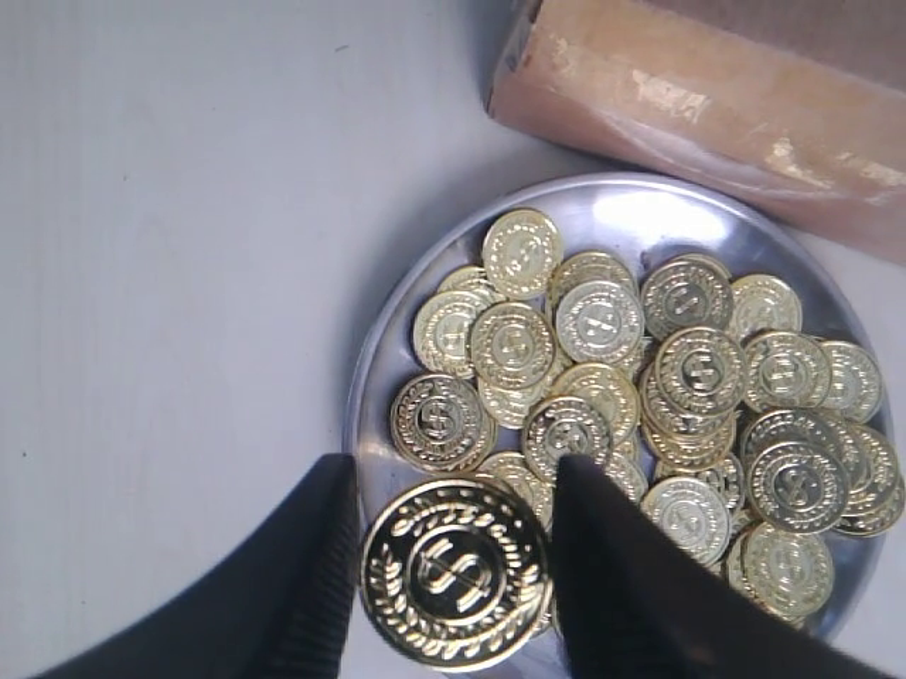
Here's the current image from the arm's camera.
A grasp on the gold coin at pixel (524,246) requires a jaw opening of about 3cm.
